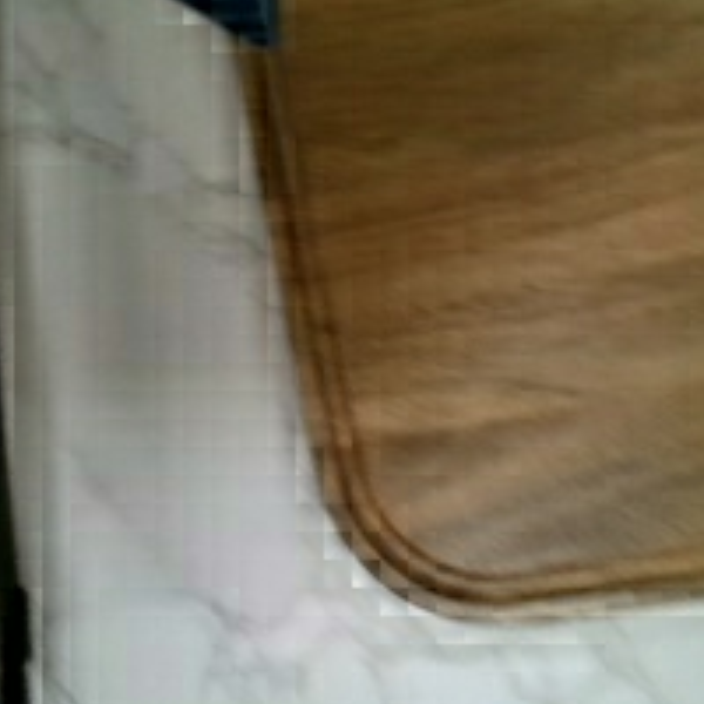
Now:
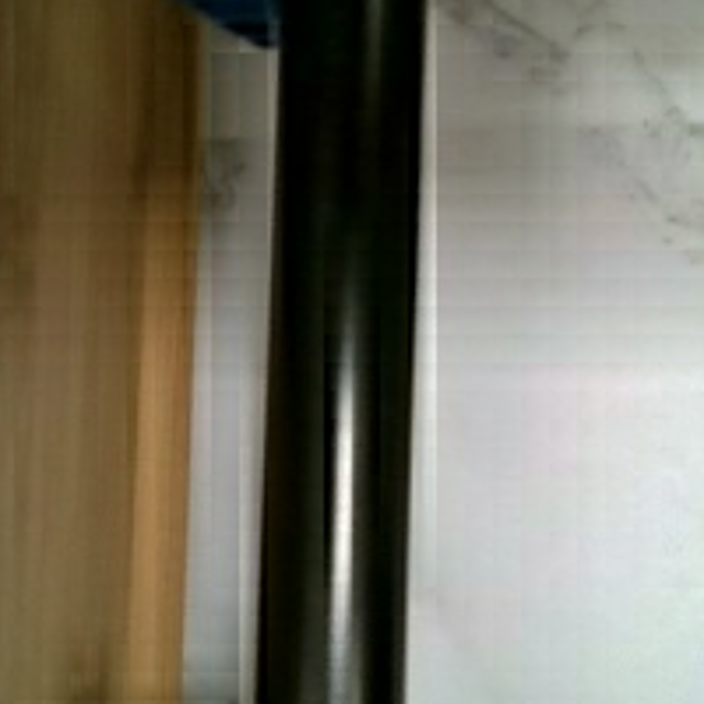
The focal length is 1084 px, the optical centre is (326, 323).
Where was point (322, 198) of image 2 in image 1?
out of view
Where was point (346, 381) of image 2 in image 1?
out of view
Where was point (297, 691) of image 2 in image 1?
out of view
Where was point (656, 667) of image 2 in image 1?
[235, 504]
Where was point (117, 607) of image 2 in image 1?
out of view
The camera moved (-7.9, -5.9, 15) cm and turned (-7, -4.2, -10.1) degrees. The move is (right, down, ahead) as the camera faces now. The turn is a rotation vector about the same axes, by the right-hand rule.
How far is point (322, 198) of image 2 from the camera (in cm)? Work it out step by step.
Same point in image 1: out of view, so can't triangulate
Depth by eye ~ 14.9 cm
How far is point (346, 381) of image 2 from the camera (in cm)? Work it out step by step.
Same point in image 1: out of view, so can't triangulate
Depth by eye ~ 14.7 cm
